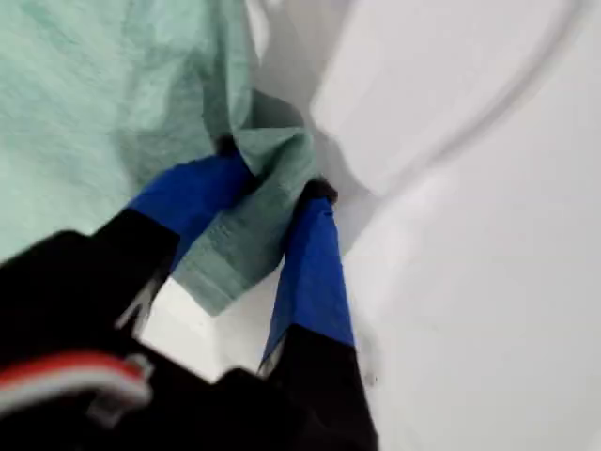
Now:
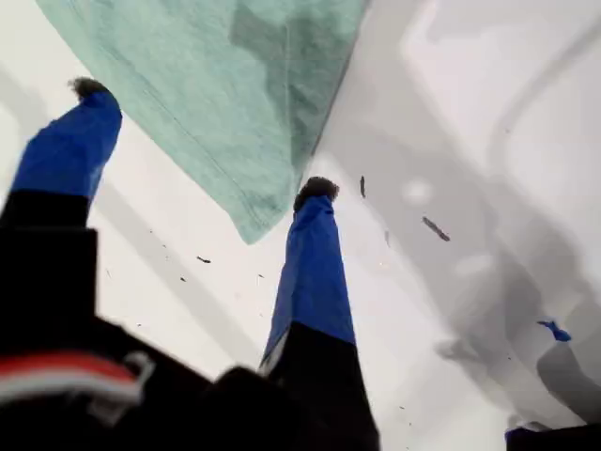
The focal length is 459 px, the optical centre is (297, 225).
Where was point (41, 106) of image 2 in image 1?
out of view
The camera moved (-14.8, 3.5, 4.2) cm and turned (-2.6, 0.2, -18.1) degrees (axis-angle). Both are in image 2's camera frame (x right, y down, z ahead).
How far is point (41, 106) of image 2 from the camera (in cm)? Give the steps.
Same point in image 1: out of view, so can't triangulate
Depth by eye ≈ 31.4 cm
